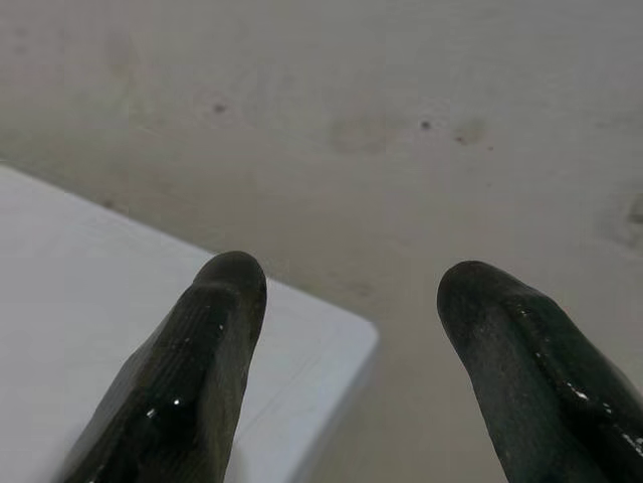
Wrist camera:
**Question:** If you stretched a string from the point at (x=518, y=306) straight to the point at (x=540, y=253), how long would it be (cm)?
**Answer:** Estimated: 34.8 centimetres.

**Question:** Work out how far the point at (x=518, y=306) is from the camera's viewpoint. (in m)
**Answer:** 0.072 metres.

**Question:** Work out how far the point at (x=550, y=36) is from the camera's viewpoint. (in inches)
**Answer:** Close to 13.0 inches.

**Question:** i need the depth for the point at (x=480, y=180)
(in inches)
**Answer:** 15.1 inches from the camera.

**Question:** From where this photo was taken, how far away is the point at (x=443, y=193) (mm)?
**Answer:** 402 millimetres from the camera.

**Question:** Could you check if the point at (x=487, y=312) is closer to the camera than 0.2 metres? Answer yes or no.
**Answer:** Yes

